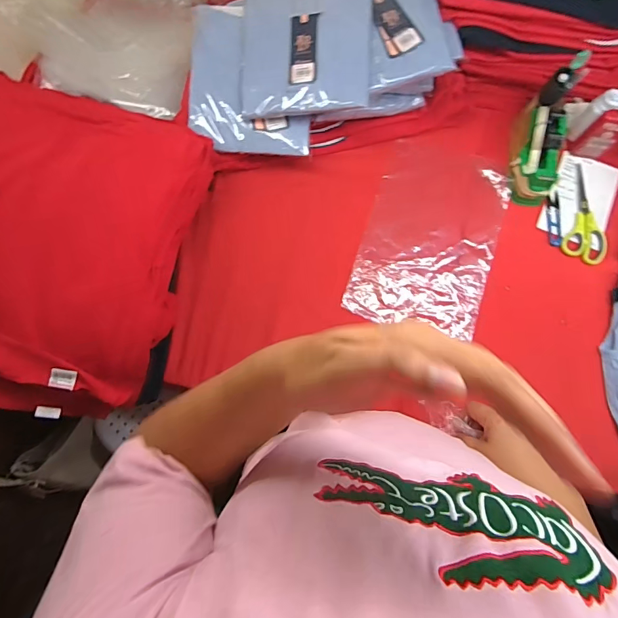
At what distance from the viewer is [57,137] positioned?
63.6 centimetres

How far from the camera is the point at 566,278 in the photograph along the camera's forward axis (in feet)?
2.27

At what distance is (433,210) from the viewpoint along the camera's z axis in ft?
2.42

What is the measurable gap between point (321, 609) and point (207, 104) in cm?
72.3

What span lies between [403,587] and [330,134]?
0.72 metres

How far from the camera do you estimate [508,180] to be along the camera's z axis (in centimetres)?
72.3

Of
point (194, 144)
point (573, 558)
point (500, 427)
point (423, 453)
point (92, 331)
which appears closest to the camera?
point (573, 558)

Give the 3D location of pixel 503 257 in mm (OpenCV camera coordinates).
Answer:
(343, -91, 709)

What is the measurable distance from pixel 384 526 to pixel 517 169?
67.6cm

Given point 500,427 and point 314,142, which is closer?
point 500,427

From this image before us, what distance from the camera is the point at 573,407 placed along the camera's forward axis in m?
0.67

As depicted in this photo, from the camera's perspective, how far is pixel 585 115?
2.287ft

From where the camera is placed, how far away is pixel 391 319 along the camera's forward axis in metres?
0.71

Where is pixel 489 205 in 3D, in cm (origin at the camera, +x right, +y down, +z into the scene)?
(32.4, -18.7, 72.1)

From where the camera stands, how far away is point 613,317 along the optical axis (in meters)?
0.67

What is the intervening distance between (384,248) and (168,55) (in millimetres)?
511

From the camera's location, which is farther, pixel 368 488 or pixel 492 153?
pixel 492 153

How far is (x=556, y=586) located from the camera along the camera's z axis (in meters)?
0.23

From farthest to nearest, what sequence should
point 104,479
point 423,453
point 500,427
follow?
point 500,427, point 423,453, point 104,479

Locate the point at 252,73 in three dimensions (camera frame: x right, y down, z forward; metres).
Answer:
(-0.096, -0.398, 0.678)

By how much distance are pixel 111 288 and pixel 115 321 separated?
0.165ft

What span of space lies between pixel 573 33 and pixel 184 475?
83.1 centimetres

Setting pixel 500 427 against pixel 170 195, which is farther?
pixel 170 195
